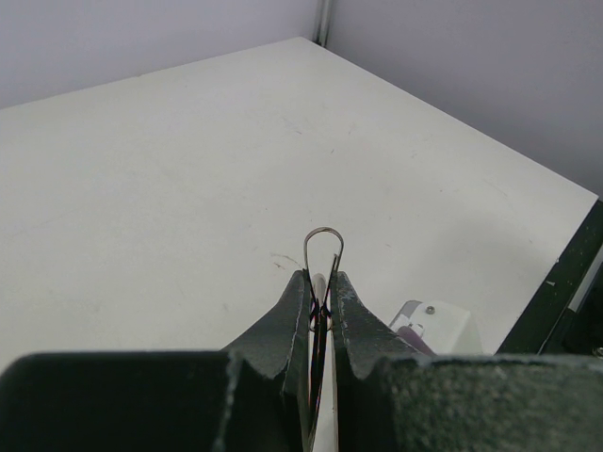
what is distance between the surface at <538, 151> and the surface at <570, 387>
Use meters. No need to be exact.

roughly 0.84 meters

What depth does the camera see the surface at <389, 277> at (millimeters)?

471 millimeters or so.

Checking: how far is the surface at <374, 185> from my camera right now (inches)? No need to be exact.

23 inches, roughly.

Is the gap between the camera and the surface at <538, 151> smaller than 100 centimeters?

yes

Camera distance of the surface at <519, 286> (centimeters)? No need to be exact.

Close to 48 centimeters.

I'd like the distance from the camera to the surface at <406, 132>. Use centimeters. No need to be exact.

The camera is 71 centimeters from the surface at <406, 132>.

